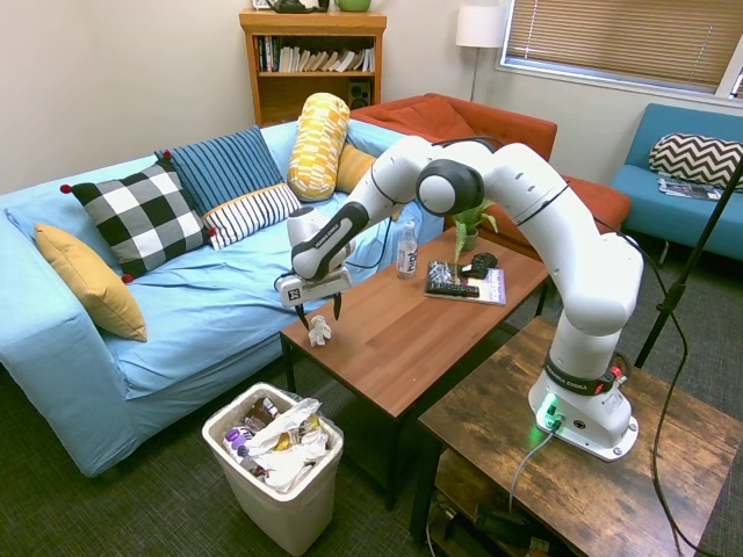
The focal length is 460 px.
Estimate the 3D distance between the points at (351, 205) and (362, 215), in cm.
3.1
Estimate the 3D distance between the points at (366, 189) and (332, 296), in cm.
42.1
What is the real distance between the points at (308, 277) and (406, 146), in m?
0.377
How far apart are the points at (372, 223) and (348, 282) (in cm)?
33.6
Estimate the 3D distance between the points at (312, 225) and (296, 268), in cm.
12.7
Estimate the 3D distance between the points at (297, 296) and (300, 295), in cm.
0.7
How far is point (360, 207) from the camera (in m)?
0.949
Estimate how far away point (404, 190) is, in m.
0.917
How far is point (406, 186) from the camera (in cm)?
90.8
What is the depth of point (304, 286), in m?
1.233
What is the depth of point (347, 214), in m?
0.959
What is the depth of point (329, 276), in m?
1.245
